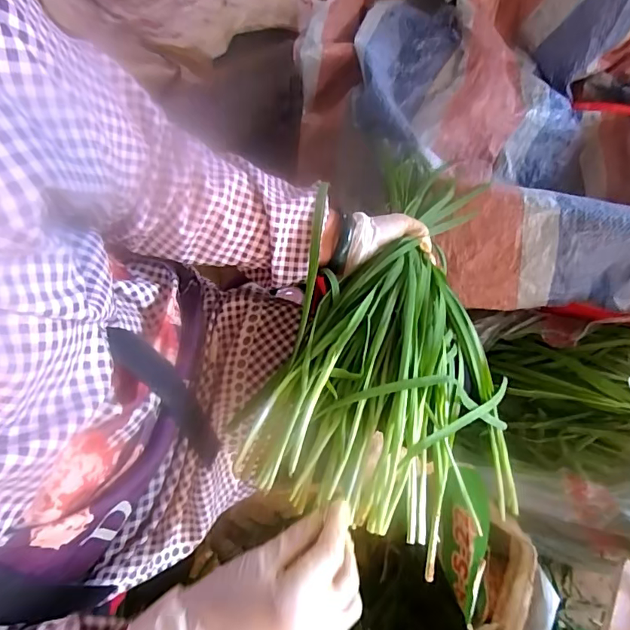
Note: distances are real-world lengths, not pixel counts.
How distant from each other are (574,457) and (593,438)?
3.9 centimetres

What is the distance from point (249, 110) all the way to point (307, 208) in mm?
837

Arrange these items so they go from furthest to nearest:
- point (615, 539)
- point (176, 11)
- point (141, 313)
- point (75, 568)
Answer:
point (176, 11) → point (615, 539) → point (141, 313) → point (75, 568)

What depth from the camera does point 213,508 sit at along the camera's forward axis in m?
0.517

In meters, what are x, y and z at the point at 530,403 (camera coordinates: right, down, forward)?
(0.307, 0.126, 0.668)

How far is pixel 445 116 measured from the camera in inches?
26.84

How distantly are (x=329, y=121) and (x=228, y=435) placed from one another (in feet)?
1.653

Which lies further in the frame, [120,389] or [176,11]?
[176,11]

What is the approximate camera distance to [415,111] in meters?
0.707

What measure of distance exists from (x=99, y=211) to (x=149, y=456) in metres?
0.202

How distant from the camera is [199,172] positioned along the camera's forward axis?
1.355ft

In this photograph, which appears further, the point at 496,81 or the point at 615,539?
the point at 496,81

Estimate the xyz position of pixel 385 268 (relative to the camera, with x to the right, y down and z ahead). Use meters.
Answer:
(0.071, -0.047, 0.473)

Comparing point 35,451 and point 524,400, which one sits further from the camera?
point 524,400

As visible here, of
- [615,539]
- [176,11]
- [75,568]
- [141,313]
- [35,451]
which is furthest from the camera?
[176,11]

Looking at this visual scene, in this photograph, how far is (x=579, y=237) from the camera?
580mm

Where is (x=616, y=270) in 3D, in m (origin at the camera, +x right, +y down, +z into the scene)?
(0.385, -0.057, 0.600)

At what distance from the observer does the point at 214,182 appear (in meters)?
0.419

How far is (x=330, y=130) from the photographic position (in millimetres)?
739

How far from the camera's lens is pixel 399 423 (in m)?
0.392

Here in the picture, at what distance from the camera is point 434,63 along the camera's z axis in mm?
689

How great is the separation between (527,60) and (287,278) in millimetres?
569

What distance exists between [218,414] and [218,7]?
91.6 cm
